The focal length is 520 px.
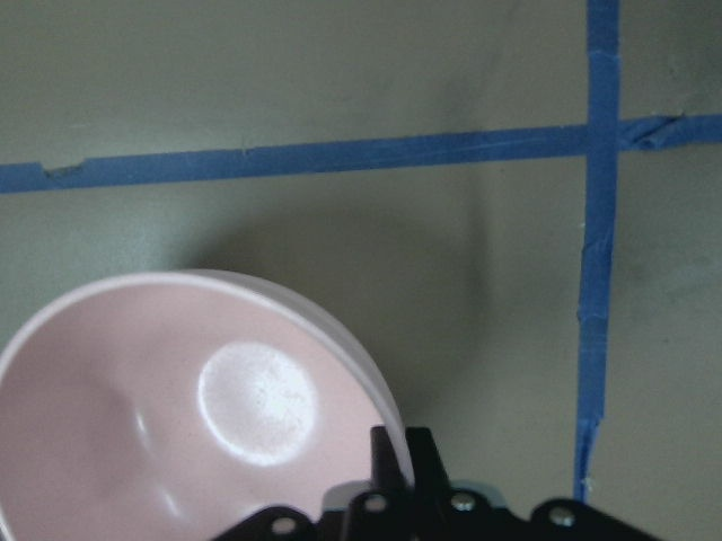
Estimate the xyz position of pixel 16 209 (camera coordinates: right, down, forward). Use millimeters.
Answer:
(-123, -22, 185)

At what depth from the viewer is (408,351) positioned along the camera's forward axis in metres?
0.190

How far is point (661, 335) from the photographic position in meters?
0.184

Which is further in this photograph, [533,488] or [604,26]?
[533,488]

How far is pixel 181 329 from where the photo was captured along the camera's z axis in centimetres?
17.0

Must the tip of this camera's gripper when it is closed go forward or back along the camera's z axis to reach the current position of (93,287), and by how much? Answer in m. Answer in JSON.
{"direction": "back", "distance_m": 0.021}

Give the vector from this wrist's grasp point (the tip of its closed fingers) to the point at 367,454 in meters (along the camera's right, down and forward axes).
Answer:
(-0.011, 0.002, 0.012)

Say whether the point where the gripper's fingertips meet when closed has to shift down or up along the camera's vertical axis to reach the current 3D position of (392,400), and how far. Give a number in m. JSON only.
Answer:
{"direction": "up", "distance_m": 0.019}

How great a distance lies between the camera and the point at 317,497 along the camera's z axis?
0.595 ft

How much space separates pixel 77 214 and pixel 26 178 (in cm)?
2.1

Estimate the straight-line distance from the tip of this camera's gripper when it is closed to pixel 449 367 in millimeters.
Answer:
42

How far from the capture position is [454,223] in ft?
0.586

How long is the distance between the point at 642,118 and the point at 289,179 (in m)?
0.117

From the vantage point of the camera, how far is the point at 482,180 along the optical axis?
17.5 centimetres

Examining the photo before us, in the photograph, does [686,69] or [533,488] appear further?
[533,488]

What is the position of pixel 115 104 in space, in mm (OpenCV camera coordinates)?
(-83, -56, 175)

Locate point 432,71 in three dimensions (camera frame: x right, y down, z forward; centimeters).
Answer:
(2.3, -6.5, 16.8)

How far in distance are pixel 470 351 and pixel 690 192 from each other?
3.55 inches

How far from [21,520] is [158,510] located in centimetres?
4.2

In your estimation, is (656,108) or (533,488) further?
(533,488)

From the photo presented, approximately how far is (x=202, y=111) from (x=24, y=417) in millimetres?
106

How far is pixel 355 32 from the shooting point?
16.7cm

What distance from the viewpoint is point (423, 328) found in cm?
18.7

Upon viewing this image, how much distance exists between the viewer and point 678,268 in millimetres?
179
